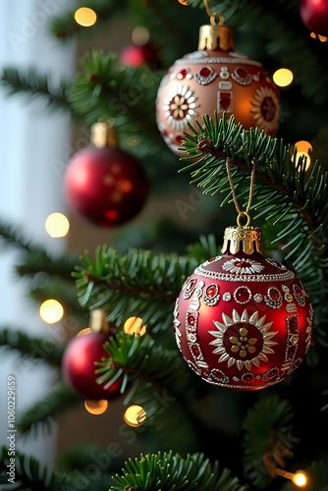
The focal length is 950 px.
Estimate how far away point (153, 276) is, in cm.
65.2
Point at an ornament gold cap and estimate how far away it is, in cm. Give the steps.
Position in the image: (243, 240)
Opposite edges: (223, 240), (261, 240)
Apparent size = 261 - 223 = 38 px
Real size ≈ 2.2 cm
Depth = focal length × real size / apparent size = 950 × 2.2 / 38 = 55.0 cm
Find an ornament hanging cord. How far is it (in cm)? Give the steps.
Position in the image: (235, 195)
Opposite edges: (228, 157), (245, 226)
Apparent size = √((245 - 228)² + (226 - 157)²) = 71 px
Real size ≈ 4.1 cm
Depth = focal length × real size / apparent size = 950 × 4.1 / 71 = 54.9 cm
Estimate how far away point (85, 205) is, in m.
0.76
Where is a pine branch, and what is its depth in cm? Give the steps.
Position in the image: (133, 285)
Opposite edges: (76, 281), (180, 288)
Apparent size = √((180 - 76)² + (288 - 281)²) = 104 px
Real size ≈ 7.1 cm
Depth = focal length × real size / apparent size = 950 × 7.1 / 104 = 64.9 cm
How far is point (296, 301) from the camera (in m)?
0.53
